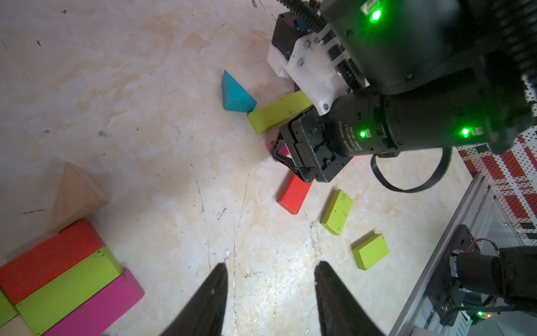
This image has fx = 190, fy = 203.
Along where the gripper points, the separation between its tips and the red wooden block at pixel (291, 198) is 15.2 cm.
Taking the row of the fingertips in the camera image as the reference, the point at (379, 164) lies above it.
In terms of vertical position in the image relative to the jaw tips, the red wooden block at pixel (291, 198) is further up.
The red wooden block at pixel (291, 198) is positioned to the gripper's right.
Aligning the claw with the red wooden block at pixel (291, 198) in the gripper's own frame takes 2.8 cm right and 6.8 cm down.
